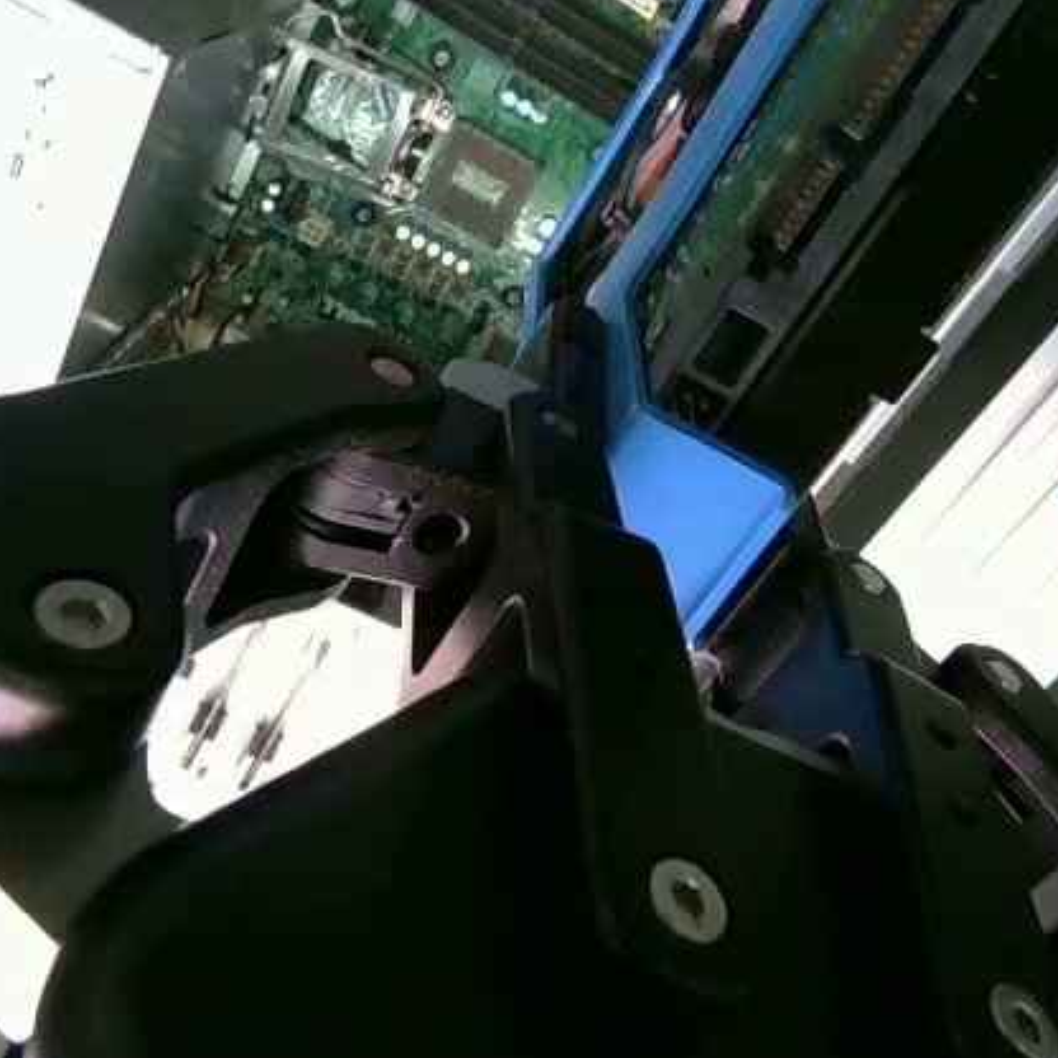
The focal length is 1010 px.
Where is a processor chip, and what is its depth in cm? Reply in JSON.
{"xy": [479, 186], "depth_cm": 43.0}
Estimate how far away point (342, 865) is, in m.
0.064
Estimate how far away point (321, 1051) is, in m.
0.055
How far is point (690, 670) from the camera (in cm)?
8.7
